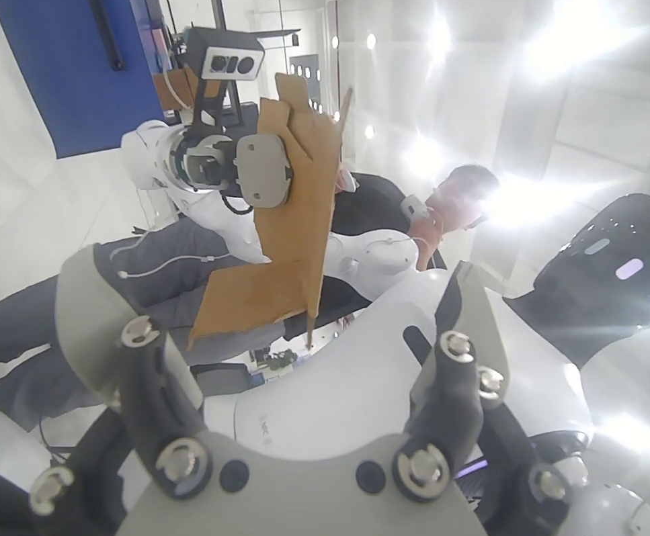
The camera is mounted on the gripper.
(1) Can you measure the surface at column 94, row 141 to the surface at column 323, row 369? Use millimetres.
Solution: It comes to 612 millimetres.
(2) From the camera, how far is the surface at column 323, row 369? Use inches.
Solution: 18.3 inches.
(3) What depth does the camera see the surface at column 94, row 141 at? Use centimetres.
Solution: 58.7 centimetres from the camera.
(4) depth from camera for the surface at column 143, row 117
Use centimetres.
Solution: The camera is 61.0 centimetres from the surface at column 143, row 117.
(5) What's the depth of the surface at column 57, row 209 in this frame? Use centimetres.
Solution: It's roughly 163.4 centimetres from the lens.
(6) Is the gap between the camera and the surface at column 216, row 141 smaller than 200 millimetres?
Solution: no
